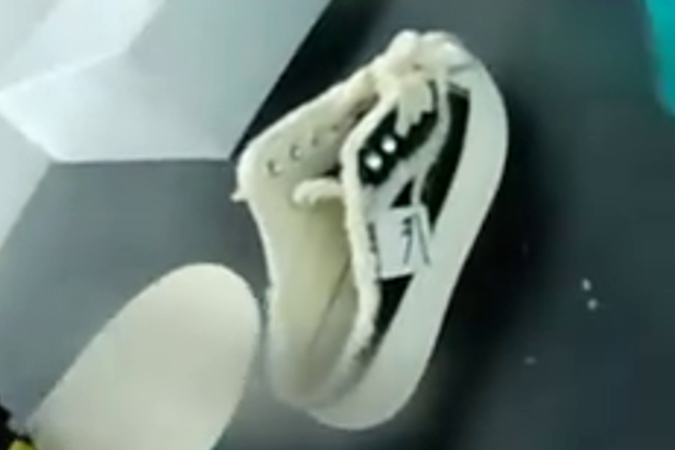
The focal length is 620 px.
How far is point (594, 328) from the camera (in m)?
0.291
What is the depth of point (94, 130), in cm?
60.2
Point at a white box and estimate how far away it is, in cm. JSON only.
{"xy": [173, 10], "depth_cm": 46.4}
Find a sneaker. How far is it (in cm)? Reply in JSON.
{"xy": [363, 214], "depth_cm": 29.4}
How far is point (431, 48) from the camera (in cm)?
37.7
